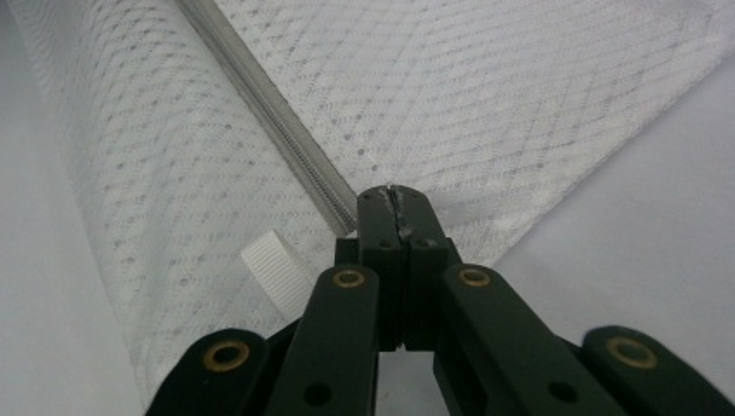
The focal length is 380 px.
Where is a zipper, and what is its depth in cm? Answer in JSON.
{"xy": [333, 195], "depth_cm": 10.8}
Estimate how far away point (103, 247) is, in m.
0.117
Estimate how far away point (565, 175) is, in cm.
11.1
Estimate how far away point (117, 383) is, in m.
0.116
